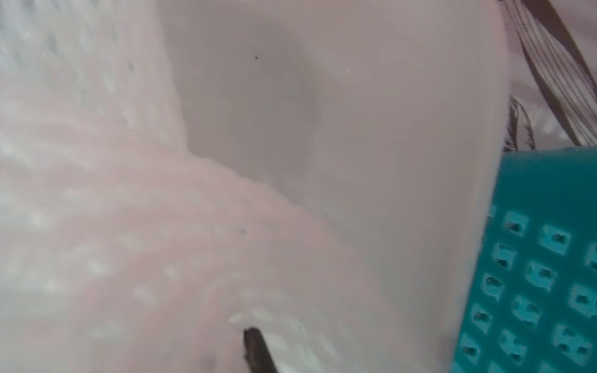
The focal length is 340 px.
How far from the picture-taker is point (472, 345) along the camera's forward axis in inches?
5.18

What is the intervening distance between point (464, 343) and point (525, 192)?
0.165 feet

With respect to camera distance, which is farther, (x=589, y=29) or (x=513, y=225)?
(x=589, y=29)

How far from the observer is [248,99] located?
12.4 cm

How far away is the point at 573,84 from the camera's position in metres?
0.191

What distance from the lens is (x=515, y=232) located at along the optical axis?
12.7 centimetres

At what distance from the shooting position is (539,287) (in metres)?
0.116

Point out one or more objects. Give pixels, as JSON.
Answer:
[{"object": "foam net", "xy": [113, 252]}]

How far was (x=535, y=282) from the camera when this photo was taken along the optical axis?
11.8cm

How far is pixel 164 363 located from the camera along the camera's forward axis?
0.265 feet

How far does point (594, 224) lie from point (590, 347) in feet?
0.090

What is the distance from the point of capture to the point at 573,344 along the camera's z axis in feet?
0.345

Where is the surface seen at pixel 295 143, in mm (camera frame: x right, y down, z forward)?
(-2, -16, 138)

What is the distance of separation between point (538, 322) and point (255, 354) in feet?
0.276

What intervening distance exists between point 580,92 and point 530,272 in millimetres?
118

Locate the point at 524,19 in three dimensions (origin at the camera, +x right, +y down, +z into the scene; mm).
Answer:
(96, -70, 172)
